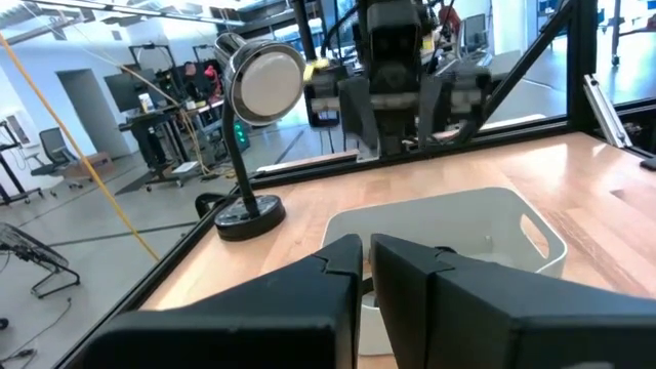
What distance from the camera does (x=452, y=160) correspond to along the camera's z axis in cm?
66.2

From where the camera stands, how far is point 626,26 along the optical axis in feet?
11.387

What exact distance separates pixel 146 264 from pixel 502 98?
2563 mm

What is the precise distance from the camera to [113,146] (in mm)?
4929

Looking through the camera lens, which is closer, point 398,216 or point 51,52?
point 398,216

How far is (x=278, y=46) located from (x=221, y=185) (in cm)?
337.7

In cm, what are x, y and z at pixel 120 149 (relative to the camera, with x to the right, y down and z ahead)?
(-317.0, -58.6, 496.4)

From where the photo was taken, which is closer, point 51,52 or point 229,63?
point 229,63

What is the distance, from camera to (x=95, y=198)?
14.833ft

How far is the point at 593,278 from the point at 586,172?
0.250 metres

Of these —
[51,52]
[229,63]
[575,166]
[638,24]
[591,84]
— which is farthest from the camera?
[51,52]

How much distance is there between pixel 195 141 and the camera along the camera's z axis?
13.421 ft

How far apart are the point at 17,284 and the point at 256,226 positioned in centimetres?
321.4

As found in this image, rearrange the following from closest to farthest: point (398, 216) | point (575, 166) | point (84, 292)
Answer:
point (398, 216) < point (575, 166) < point (84, 292)

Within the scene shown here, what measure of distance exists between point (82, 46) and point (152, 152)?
1921mm

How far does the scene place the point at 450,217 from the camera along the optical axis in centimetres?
37.0

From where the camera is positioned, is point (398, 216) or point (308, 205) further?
point (308, 205)

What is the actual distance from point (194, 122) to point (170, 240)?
76.86 inches

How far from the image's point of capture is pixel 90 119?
4.774m

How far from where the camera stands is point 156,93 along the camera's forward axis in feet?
13.192

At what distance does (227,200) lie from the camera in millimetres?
706

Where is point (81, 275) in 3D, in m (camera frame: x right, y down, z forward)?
(-1.898, 0.664, 2.500)

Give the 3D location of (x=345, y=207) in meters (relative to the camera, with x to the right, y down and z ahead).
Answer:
(0.027, 0.034, 0.579)
